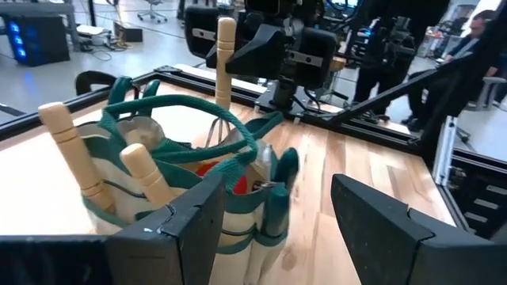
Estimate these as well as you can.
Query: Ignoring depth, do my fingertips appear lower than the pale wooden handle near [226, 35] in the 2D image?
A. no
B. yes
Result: B
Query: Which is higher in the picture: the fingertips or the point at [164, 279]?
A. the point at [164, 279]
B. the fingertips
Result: B
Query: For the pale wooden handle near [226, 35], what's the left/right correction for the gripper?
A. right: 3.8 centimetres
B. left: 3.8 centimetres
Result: B
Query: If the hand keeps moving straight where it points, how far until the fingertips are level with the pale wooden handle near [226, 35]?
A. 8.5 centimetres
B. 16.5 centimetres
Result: B
